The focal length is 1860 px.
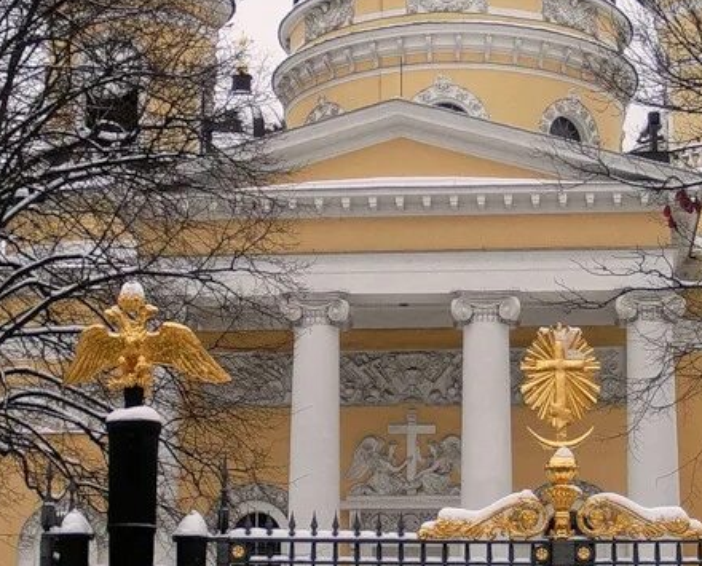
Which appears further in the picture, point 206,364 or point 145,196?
point 145,196

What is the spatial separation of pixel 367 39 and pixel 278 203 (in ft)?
35.6

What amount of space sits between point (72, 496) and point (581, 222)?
10.6 metres

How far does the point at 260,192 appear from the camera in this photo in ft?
80.6

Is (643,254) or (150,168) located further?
(643,254)

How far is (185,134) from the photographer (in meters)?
19.1

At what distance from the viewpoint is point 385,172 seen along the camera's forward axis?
2861 cm

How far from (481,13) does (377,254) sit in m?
8.75

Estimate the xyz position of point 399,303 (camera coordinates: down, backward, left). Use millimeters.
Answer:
(316, -28350, -744)

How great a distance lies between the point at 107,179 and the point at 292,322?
8320mm

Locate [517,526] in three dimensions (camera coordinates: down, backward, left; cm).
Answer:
(138, -1052, -94)

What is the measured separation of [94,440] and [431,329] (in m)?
13.0

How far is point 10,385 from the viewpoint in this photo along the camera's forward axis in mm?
22037

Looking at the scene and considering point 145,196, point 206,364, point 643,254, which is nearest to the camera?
point 206,364

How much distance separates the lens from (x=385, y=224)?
28.1 m

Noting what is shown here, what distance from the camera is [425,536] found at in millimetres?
10363

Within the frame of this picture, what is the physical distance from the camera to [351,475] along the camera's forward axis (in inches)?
1201

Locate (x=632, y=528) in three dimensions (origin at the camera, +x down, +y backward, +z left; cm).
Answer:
(138, -1043, -158)

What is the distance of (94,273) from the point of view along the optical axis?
19173 millimetres

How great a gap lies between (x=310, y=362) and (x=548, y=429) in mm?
5261

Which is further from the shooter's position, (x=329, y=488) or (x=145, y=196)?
(x=329, y=488)

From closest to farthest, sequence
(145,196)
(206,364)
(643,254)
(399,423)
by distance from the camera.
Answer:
(206,364) → (145,196) → (643,254) → (399,423)

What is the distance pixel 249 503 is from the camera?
30460mm
